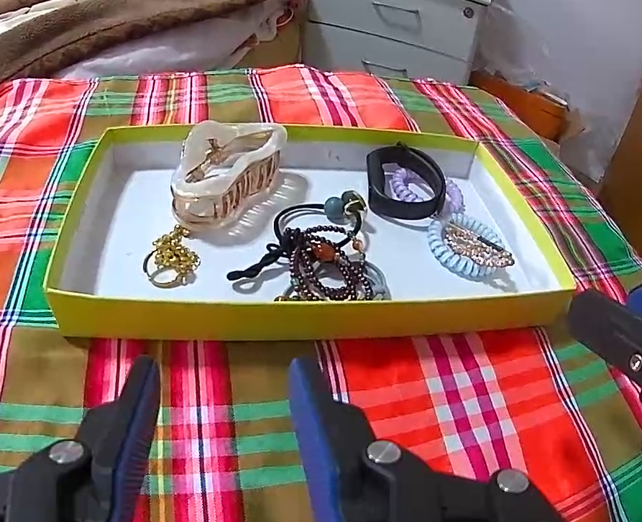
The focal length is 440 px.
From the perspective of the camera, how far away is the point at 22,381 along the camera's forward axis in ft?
0.541

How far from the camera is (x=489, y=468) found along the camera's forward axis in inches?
7.16

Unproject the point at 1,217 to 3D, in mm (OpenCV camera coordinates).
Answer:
(-206, -29, 232)

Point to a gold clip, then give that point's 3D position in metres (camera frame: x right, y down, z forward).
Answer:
(470,249), at (0.095, -0.007, 0.268)

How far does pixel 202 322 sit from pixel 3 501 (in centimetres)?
13.3

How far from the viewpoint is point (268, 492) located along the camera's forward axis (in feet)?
0.527

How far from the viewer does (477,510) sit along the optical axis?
73 millimetres

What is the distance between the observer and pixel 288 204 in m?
0.281

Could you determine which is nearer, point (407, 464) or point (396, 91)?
point (407, 464)

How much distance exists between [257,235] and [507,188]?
0.180m

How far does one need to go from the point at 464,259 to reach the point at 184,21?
561mm

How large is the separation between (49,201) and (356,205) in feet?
0.656

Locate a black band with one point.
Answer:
[405, 184]

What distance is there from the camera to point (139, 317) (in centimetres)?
18.0

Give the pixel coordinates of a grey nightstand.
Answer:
[398, 11]

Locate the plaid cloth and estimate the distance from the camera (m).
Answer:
(229, 407), 0.184 m

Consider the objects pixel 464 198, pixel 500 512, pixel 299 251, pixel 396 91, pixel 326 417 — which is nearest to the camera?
pixel 500 512

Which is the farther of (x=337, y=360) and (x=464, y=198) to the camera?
(x=464, y=198)

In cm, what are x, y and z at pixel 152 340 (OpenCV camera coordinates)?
(-7.9, 3.9, 19.7)

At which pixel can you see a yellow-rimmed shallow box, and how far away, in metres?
[301, 317], 0.194 metres

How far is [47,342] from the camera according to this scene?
18.2 centimetres

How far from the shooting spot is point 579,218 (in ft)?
1.113
